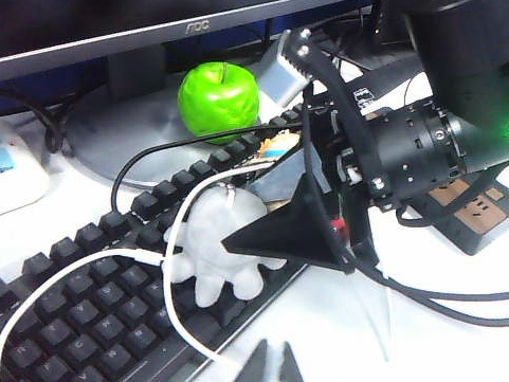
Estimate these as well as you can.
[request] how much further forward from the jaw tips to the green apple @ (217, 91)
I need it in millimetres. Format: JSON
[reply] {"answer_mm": 367}
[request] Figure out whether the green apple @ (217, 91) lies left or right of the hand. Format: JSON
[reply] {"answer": "left"}
